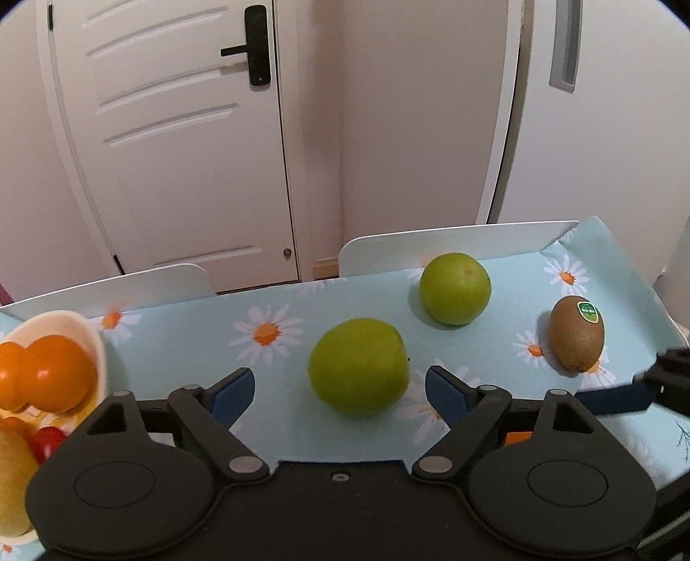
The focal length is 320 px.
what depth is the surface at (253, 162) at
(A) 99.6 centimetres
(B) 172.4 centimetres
(A)
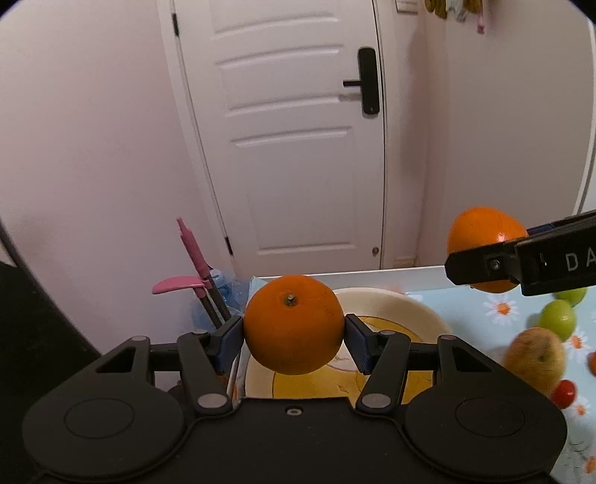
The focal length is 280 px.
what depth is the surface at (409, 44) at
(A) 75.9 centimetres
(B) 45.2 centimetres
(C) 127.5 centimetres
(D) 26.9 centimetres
(A)
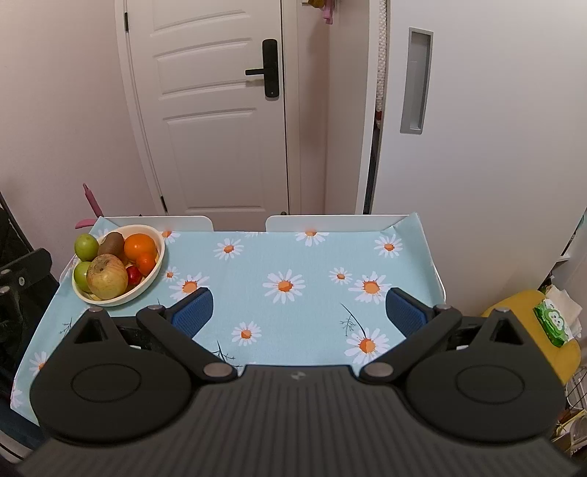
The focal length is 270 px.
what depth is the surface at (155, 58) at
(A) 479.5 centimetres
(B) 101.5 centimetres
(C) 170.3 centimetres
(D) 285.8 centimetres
(B)
